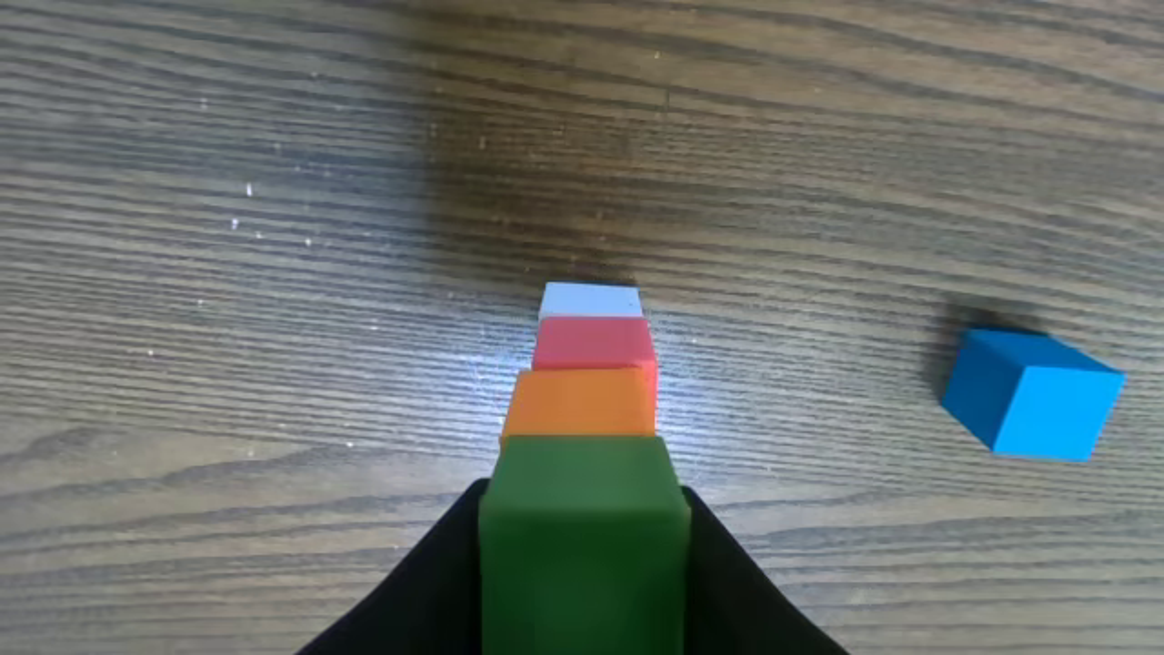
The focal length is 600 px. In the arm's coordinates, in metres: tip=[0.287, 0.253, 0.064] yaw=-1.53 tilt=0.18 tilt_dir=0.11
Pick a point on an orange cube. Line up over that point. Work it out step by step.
Orange cube: at (581, 404)
Where the gripper would land: (581, 516)
Offset right in the picture ~ 0.000 m
Offset up in the picture ~ 0.016 m
Picture right, in the arm's axes = (cos(yaw), sin(yaw)) = (cos(-1.53), sin(-1.53)) = (0.041, -0.999)
Picture up, in the arm's axes = (-sin(yaw), cos(yaw)) = (0.999, 0.041)
Move = offset right * picture right + offset up * picture up = 0.000 * (0.041, -0.999) + 0.016 * (0.999, 0.041) = (0.016, 0.001) m
Target = tip + move = (0.287, 0.253) + (0.016, 0.001) = (0.303, 0.254) m
Distance to move = sqrt(0.016**2 + 0.001**2) = 0.016 m
Lined up before the move (within 0.02 m)? 0.016 < 0.02, so yes
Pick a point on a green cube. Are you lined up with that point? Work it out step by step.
Green cube: at (582, 519)
Where the gripper would land: (581, 516)
Offset right in the picture ~ 0.001 m
Offset up in the picture ~ 0.014 m
Picture right, in the arm's axes = (cos(yaw), sin(yaw)) = (cos(-1.53), sin(-1.53)) = (0.041, -0.999)
Picture up, in the arm's axes = (-sin(yaw), cos(yaw)) = (0.999, 0.041)
Move = offset right * picture right + offset up * picture up = 0.001 * (0.041, -0.999) + 0.014 * (0.999, 0.041) = (0.014, 0.000) m
Target = tip + move = (0.287, 0.253) + (0.014, 0.000) = (0.301, 0.253) m
Distance to move = sqrt(0.014**2 + 0.000**2) = 0.014 m
Lined up (within 0.02 m)? 0.014 < 0.02, so yes
